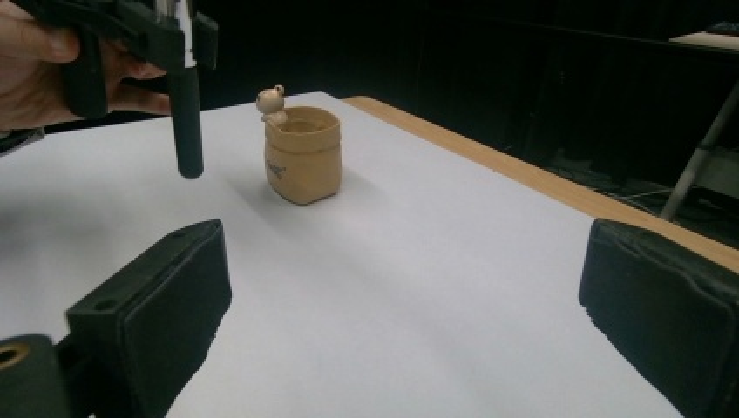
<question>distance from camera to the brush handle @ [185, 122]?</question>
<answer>9 in</answer>
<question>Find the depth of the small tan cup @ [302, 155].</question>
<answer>14 in</answer>
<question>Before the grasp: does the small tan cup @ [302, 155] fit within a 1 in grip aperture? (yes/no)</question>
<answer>no</answer>
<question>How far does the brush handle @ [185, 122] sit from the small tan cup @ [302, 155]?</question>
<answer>5 in</answer>
